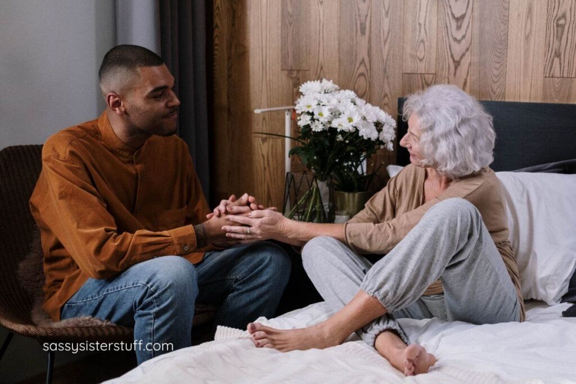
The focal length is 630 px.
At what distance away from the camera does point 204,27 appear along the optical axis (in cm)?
292

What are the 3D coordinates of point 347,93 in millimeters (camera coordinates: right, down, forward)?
(218, -362, 2316)

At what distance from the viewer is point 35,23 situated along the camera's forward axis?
2.34 m

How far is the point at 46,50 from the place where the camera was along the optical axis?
7.84ft

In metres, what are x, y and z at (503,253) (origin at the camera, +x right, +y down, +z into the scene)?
(0.65, 0.19, 1.91)

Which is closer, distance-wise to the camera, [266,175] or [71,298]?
[71,298]

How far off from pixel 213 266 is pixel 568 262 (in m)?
1.13

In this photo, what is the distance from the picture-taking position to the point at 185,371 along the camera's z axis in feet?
4.46

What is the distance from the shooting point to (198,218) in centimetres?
225

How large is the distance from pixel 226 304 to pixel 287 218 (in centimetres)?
34

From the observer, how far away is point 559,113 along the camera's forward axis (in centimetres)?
225

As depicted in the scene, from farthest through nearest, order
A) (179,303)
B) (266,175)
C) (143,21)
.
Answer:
(266,175) > (143,21) > (179,303)

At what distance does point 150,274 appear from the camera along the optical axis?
5.79 feet

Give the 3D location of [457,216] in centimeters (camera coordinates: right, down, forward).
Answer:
(44, 6, 163)

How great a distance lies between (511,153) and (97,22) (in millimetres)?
1723

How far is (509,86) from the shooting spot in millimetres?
2412

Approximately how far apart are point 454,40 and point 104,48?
1427 mm

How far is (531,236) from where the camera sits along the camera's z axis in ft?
6.78

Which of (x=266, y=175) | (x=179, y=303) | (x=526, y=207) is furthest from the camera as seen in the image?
(x=266, y=175)

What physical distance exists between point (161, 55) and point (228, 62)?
1.45ft

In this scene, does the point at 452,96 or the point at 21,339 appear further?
the point at 21,339

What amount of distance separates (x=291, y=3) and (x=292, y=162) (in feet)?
2.34

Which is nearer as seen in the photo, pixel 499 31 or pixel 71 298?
pixel 71 298
